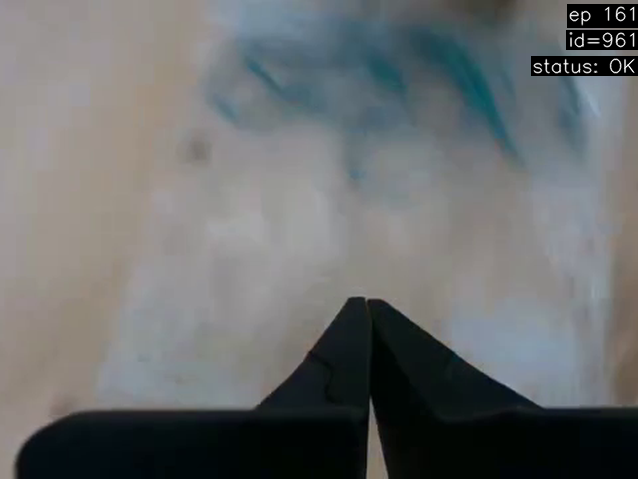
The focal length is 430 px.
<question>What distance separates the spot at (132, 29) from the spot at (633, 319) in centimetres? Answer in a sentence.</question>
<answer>The real-world distance between the spot at (132, 29) and the spot at (633, 319) is approximately 21.0 cm.</answer>
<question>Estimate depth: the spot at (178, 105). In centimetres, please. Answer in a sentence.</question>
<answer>The range from the camera to the spot at (178, 105) is 15.5 cm.</answer>
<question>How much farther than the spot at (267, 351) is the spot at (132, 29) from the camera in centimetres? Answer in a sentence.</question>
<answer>The spot at (132, 29) is more remote from the camera than the spot at (267, 351) by 2.2 cm.</answer>
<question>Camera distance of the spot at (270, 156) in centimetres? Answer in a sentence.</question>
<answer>As far as I can tell, the spot at (270, 156) is 15.3 cm from the camera.</answer>
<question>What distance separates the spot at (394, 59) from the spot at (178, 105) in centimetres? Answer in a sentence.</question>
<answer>The estimated distance from the spot at (178, 105) to the spot at (394, 59) is 8.3 cm.</answer>
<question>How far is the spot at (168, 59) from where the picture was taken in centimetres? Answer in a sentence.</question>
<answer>In camera coordinates, the spot at (168, 59) has a depth of 15.9 cm.</answer>
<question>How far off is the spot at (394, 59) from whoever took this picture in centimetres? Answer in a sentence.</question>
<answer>In camera coordinates, the spot at (394, 59) has a depth of 16.5 cm.</answer>
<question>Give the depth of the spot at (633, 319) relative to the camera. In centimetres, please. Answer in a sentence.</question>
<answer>The spot at (633, 319) sits 14.9 cm from the camera.</answer>
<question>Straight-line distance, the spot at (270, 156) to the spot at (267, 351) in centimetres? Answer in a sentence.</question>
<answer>Taking depth into account, the spot at (270, 156) and the spot at (267, 351) are 6.7 cm apart.</answer>
